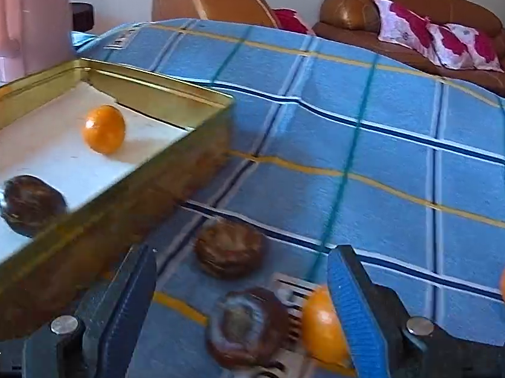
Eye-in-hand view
Which direction, left or right, would the large orange located at (324, 338) need to go to end up on the other side of the brown chestnut located at (28, 202) as seen by the camera? -> Left
To centre the brown chestnut located at (28, 202) in the next shot, should the wrist yaw right or left? -> Left
After img = np.flipud(img), which side of the dark brown round fruit located at (229, 248) is the large orange located at (324, 338) on, right or left? -> Right
